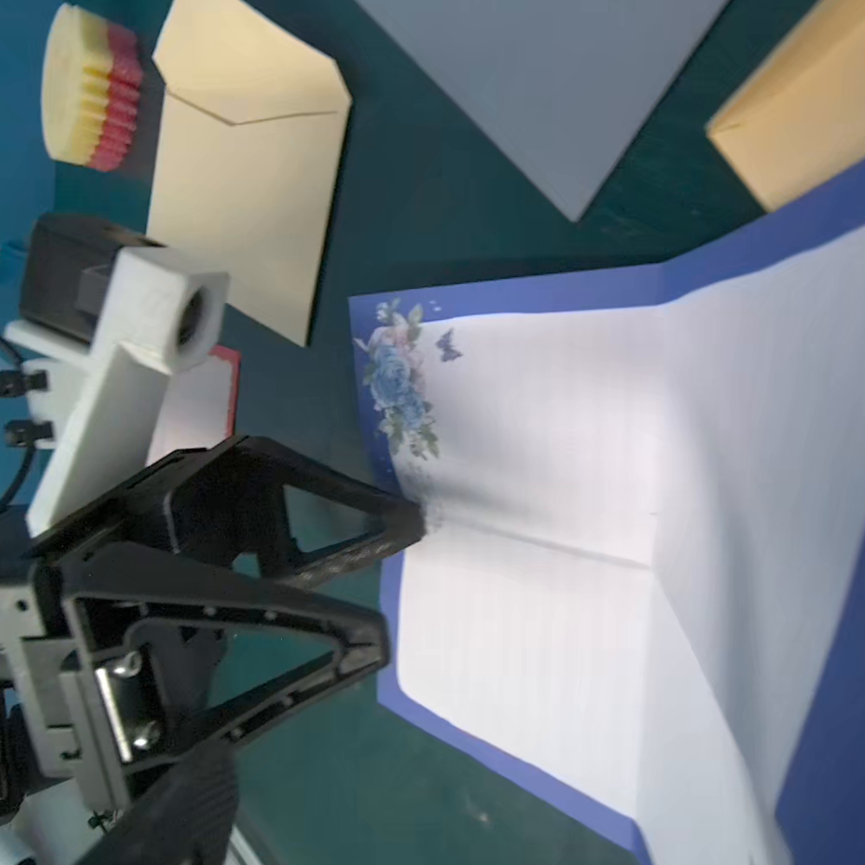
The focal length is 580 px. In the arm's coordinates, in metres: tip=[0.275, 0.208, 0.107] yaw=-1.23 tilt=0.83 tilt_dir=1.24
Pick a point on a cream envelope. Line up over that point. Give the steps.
Cream envelope: at (253, 124)
Going straight down, the gripper lands at: (682, 644)
Offset right in the image ~ -0.237 m
Offset up in the image ~ 0.217 m
Image right, in the arm's axes = (cos(yaw), sin(yaw)) = (cos(-1.23), sin(-1.23)) = (0.334, -0.942)
Image up, in the arm's axes = (-sin(yaw), cos(yaw)) = (0.942, 0.334)
Move = offset right * image right + offset up * image up = -0.237 * (0.334, -0.942) + 0.217 * (0.942, 0.334) = (0.125, 0.296) m
New position = tip + move = (0.275, 0.208) + (0.125, 0.296) = (0.400, 0.504) m
Length of the move = sqrt(0.125**2 + 0.296**2) = 0.321 m
Lined up before the move (within 0.02 m)? 0.321 >= 0.02, so no
